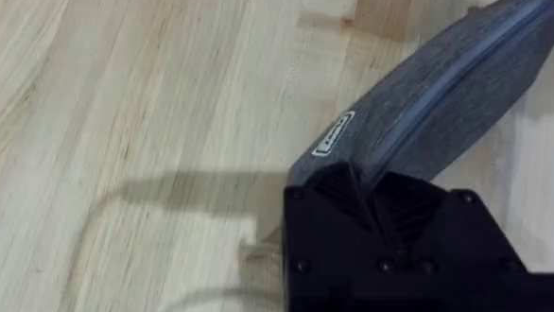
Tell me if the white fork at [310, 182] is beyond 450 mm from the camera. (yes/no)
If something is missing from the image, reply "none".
none
What's the camera's distance to the surface at [75, 258]?
247 mm
Point to the bag. If something is missing from the image, reply "none".
[450, 88]
